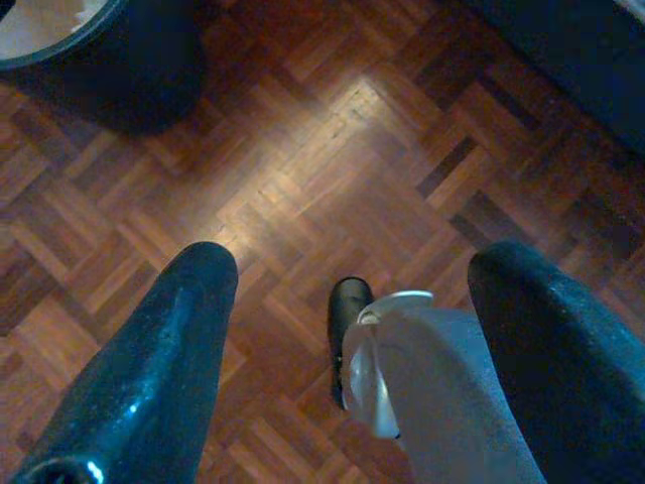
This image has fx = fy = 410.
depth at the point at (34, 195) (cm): 64.8
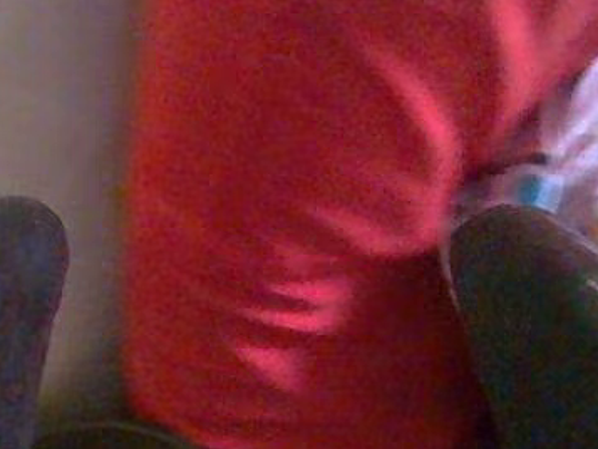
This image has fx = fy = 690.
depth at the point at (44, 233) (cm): 8.8
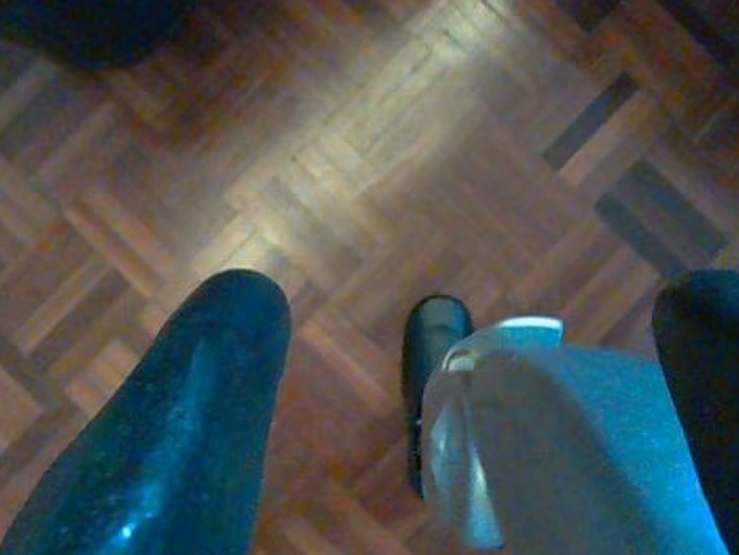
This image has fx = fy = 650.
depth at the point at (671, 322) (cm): 9.5
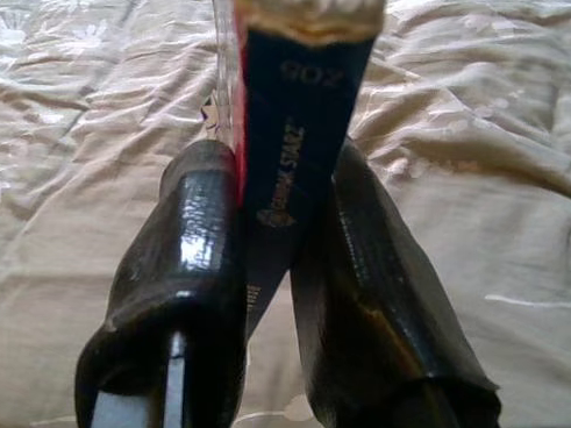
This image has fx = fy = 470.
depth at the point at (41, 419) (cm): 30.9
